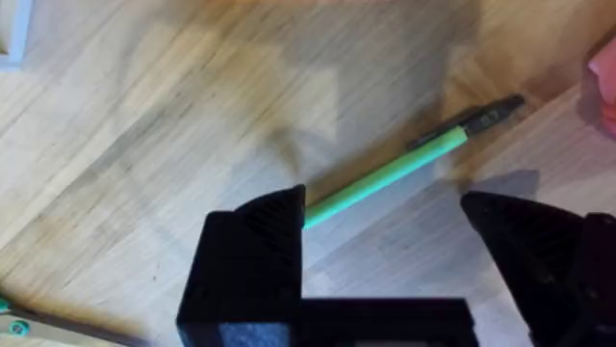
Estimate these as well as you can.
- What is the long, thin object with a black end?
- It is a pen.
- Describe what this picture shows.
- A green pen with a black cap lies on a wooden surface near the dark jaws of a gripper, with parts of a few other objects at the edges.
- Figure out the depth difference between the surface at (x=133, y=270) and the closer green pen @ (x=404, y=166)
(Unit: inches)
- 1.5 inches
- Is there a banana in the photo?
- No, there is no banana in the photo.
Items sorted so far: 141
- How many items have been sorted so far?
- 141 items have been sorted so far.
